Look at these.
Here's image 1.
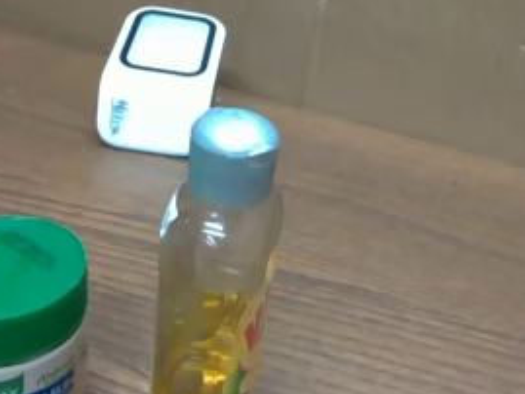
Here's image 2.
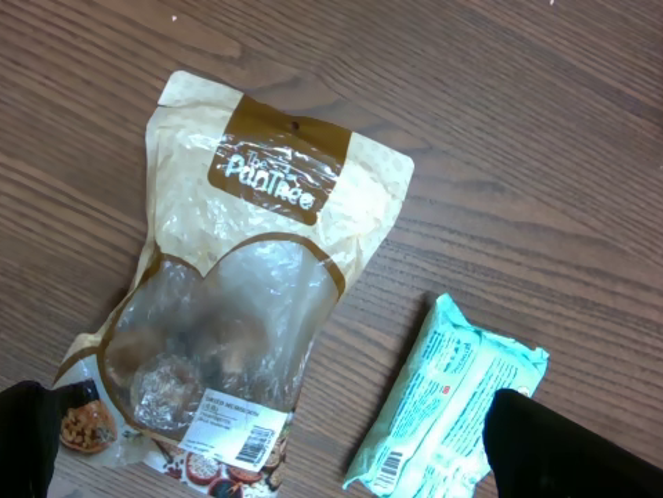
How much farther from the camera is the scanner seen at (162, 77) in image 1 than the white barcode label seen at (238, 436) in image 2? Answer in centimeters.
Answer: 27.2 centimeters
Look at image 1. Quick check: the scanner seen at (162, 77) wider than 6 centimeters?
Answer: yes
